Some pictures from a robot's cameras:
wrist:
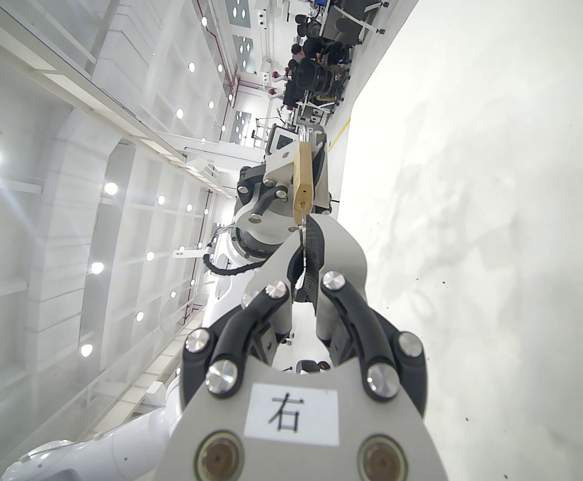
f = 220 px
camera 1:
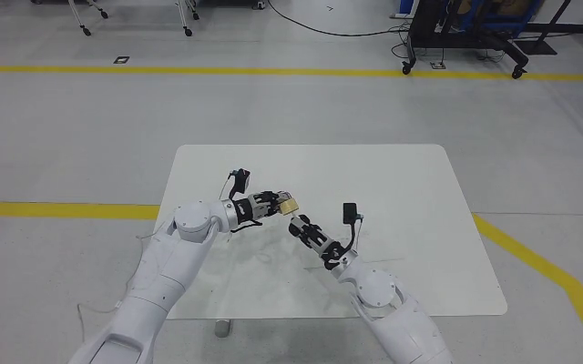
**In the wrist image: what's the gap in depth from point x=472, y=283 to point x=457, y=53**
Point x=457, y=53 sits 4.7 centimeters further back.

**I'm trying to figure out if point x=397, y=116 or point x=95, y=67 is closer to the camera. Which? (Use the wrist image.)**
Point x=397, y=116 is closest.

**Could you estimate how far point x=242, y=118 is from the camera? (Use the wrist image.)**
It's about 609.2 centimeters away.

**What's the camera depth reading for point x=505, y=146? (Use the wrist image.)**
Roughly 15.3 centimeters from the viewpoint.

